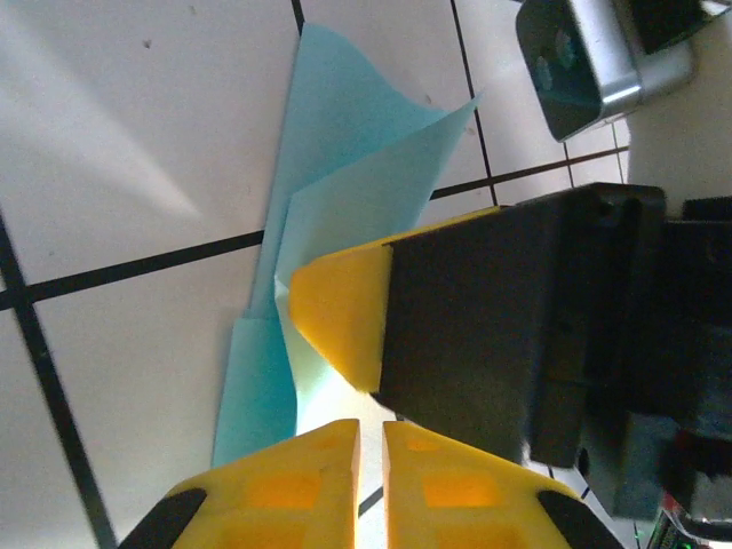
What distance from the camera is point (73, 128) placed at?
107mm

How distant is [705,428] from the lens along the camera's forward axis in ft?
0.25

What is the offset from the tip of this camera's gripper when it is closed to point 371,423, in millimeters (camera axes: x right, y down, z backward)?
(1, 19, -71)

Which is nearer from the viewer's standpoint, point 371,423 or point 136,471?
point 136,471

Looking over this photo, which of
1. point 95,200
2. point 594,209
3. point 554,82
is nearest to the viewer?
point 594,209

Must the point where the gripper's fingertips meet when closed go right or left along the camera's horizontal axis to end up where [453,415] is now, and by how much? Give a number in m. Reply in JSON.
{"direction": "right", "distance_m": 0.018}

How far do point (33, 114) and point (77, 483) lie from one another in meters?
0.09

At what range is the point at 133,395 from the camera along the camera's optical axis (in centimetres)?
11.2

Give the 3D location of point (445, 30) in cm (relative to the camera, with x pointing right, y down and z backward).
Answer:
(3.9, -11.7, -21.3)

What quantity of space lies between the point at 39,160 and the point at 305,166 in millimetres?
75

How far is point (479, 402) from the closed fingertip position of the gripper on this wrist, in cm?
2.4

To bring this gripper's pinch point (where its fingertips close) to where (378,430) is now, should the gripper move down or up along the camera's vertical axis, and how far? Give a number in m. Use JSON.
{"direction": "down", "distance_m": 0.022}

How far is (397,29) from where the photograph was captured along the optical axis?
0.622 feet

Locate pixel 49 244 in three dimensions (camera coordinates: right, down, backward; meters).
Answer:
(-0.072, -0.008, -0.102)

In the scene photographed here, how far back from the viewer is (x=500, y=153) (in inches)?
9.42

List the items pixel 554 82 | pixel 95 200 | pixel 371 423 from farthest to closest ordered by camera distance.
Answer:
pixel 371 423
pixel 554 82
pixel 95 200

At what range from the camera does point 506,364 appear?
92 millimetres

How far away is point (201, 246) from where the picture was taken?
0.13m

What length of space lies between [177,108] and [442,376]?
0.329 feet

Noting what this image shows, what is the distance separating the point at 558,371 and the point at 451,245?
1.33 inches

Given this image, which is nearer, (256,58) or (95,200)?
(95,200)

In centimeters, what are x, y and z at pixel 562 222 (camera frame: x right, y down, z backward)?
(3.8, -1.1, -8.7)

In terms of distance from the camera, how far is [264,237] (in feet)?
0.46

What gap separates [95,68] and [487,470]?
0.412ft

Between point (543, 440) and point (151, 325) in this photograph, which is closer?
point (543, 440)

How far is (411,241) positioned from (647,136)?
0.234ft

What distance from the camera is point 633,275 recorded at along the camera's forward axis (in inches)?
3.48
